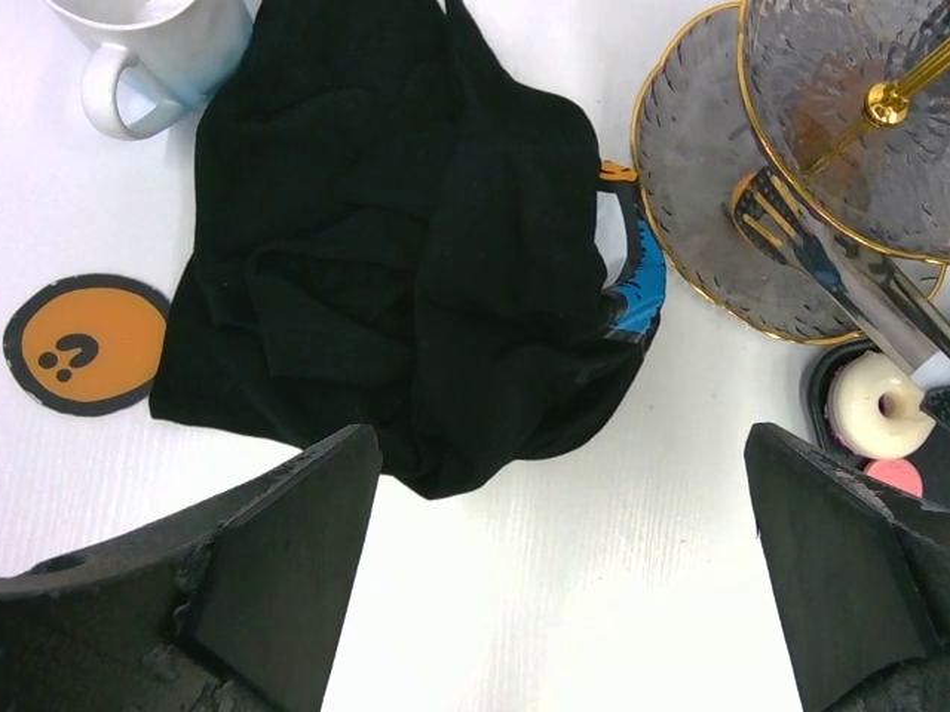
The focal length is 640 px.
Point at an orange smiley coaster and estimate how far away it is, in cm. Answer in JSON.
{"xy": [85, 333], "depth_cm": 36.5}
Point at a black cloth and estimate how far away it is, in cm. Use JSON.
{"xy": [391, 304], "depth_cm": 34.5}
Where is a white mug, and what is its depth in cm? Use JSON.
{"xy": [168, 40], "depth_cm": 32.5}
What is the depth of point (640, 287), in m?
0.33
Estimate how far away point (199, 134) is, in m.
0.37
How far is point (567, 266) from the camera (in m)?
0.32
